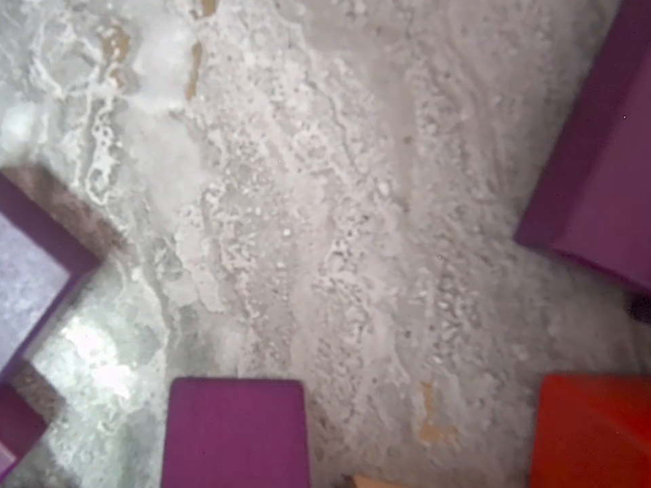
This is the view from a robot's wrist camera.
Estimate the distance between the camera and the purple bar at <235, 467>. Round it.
approximately 0.09 metres

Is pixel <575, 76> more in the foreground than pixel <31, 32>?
no

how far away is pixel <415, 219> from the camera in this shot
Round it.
approximately 0.10 metres

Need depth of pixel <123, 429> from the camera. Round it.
approximately 0.10 metres

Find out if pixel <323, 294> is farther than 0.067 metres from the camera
yes

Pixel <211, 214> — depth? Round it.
approximately 0.09 metres

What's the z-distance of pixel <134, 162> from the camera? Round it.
approximately 0.09 metres

